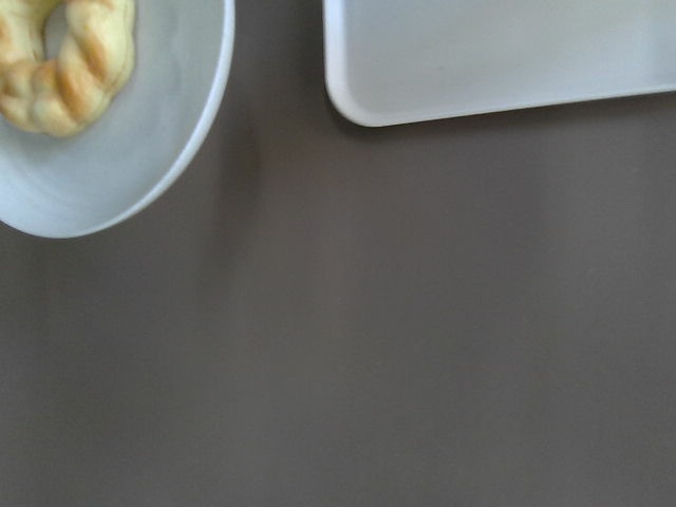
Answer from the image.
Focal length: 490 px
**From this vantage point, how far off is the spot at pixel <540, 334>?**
0.284 m

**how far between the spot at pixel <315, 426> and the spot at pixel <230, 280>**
0.123 m

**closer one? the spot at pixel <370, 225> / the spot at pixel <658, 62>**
the spot at pixel <658, 62>

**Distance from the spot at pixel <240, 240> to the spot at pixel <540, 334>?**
0.212 m

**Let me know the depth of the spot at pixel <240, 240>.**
0.360 m

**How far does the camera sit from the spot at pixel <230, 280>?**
0.367 m

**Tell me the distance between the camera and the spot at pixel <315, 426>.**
0.349 m

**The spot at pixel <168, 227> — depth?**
0.385 m

